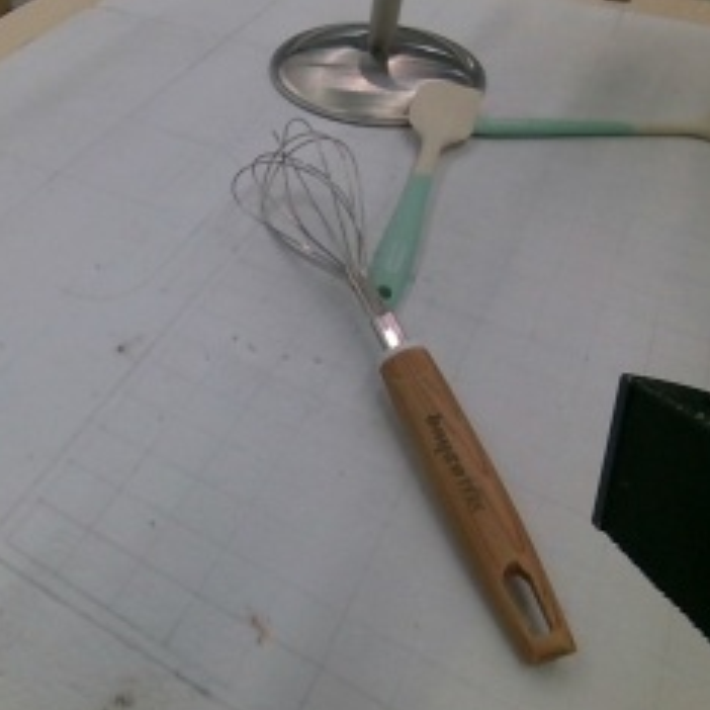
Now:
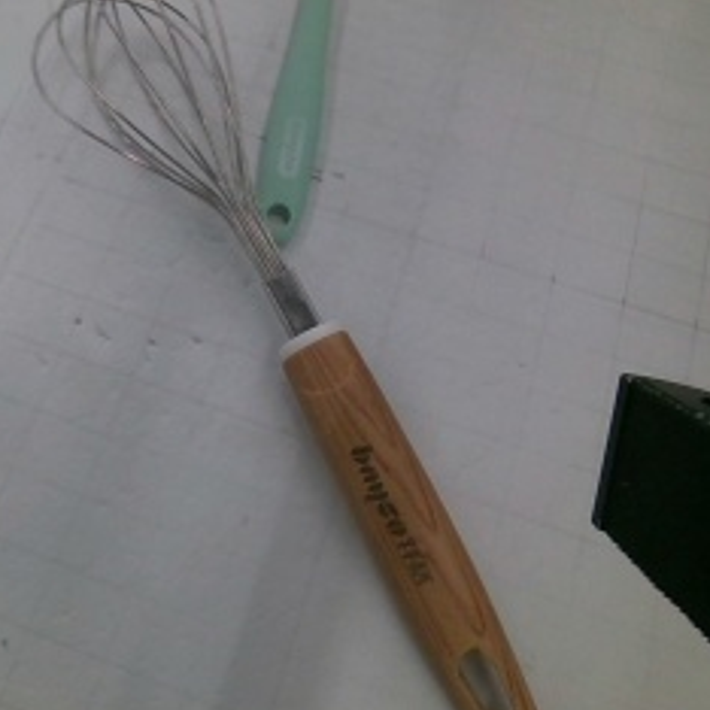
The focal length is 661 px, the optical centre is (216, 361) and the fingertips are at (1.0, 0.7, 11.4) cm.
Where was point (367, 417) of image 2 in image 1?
[439, 397]
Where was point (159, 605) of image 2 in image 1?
[270, 518]
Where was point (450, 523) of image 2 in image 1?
[499, 479]
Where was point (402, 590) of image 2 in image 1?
[459, 518]
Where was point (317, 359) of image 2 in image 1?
[405, 360]
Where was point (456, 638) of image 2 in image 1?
[501, 553]
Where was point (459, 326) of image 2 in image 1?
[512, 377]
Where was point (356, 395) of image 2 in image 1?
[432, 383]
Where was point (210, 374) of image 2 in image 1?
[326, 381]
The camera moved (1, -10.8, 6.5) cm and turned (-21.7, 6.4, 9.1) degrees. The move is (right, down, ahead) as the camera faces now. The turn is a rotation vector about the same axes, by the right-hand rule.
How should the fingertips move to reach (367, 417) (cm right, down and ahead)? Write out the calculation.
Match in image 1: (439, 397)
Lens distortion: small
With the camera's turn undone = (439, 397) rotated by (21.7, -6.4, -9.1) degrees = (353, 110)
Disparity in y = 110 - 417 = -307 px
Pixels from centre = 110 - 361 = -251 px
Depth = (focal length × move down - pixels from centre × move ahead) / disparity = (661 × (-10.8) - (-251) × 6.5) / (-307) = (-7138.8 - (-1631.5)) / (-307) = -5507.3 / (-307) = 17.9 cm
Right of the camera = (x - centre x) × depth / focal length = (367 - 216) × 17.9 / 661 = 4.1 cm
Down from the camera = (y - centre y) × depth / focal length = (417 - 361) × 17.9 / 661 = 1.5 cm
Offset = (right, down, depth) - fingertips = (4.1, 1.5, 17.9) - (1.0, 0.7, 11.4) = (3.1, 0.8, 6.5) cm
If I closed now, would that point be between the fingertips? no
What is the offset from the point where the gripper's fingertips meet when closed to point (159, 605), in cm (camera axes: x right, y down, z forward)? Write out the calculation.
Match in image 1: (270, 518)
Lens distortion: small
With the camera's turn undone = (270, 518) rotated by (21.7, -6.4, -9.1) degrees = (199, 260)
Disparity in y = 260 - 605 = -345 px
Pixels from centre = 260 - 361 = -101 px
Depth = (focal length × move down - pixels from centre × move ahead) / disparity = (661 × (-10.8) - (-101) × 6.5) / (-345) = (-7138.8 - (-656.5)) / (-345) = -6482.3 / (-345) = 18.8 cm
Right of the camera = (x - centre x) × depth / focal length = (159 - 216) × 18.8 / 661 = -1.6 cm
Down from the camera = (y - centre y) × depth / focal length = (605 - 361) × 18.8 / 661 = 6.9 cm
Offset = (right, down, depth) - fingertips = (-1.6, 6.9, 18.8) - (1.0, 0.7, 11.4) = (-2.6, 6.2, 7.4) cm
If I closed now, would that point be between the fingertips? no
